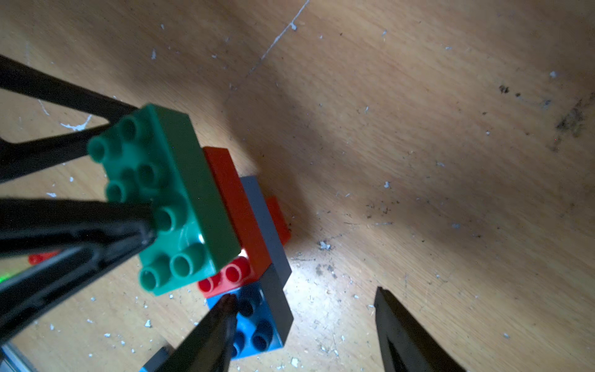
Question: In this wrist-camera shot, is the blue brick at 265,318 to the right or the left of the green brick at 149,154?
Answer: right

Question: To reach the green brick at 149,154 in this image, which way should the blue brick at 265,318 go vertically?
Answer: up

